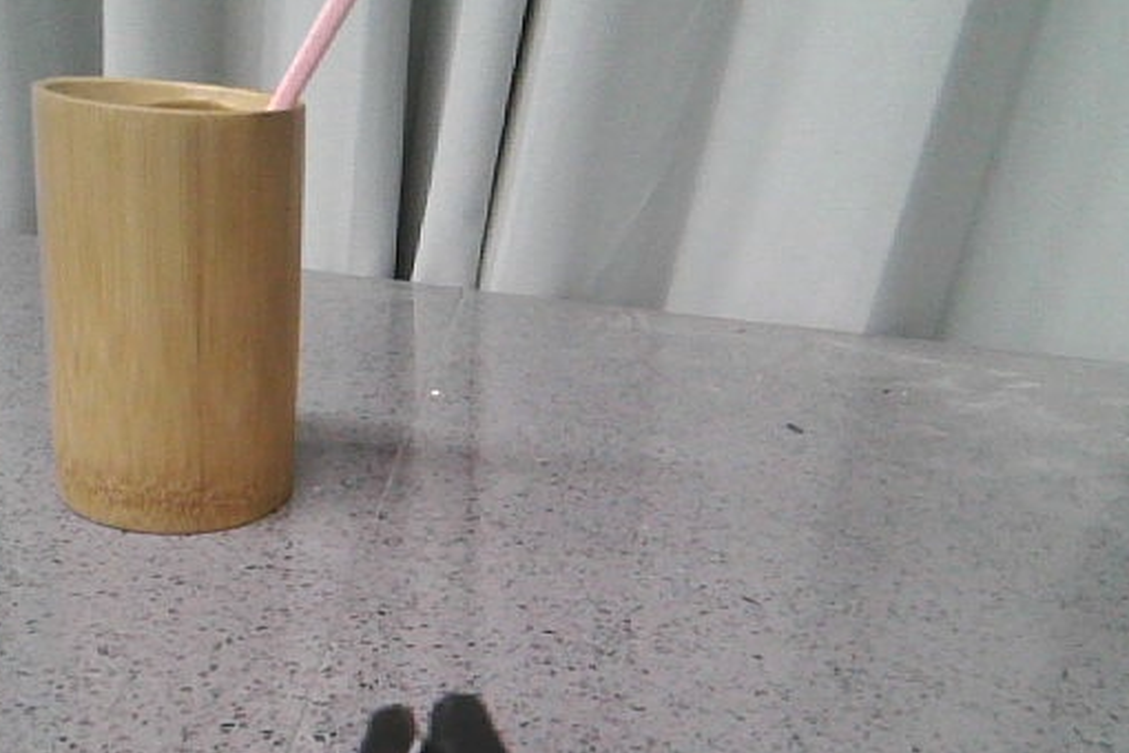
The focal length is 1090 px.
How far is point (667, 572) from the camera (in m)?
0.349
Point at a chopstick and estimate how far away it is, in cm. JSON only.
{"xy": [319, 38], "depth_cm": 31.1}
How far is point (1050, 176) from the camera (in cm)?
63.0
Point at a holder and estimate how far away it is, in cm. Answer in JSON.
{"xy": [173, 306], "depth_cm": 30.8}
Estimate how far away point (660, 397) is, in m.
0.507
